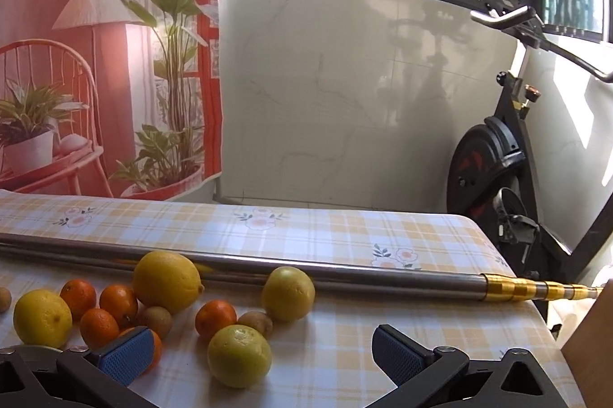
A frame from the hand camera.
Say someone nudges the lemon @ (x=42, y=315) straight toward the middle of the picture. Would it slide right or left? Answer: right
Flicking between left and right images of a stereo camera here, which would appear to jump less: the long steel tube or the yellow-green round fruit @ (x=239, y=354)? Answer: the long steel tube
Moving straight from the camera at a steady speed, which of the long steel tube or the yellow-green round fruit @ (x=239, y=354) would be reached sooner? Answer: the yellow-green round fruit
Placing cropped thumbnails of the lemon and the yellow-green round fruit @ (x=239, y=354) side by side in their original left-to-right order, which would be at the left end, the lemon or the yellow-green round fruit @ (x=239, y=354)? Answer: the lemon
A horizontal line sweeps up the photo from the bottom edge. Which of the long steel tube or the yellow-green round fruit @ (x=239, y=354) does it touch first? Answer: the yellow-green round fruit
